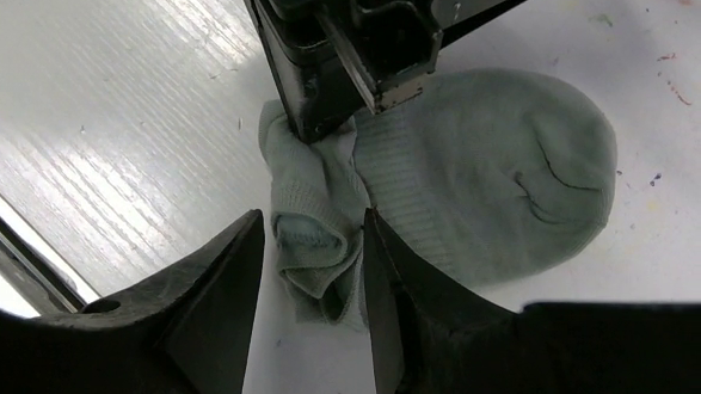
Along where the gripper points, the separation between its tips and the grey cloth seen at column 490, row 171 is 1.1 in.
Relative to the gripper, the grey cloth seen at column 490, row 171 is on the right.
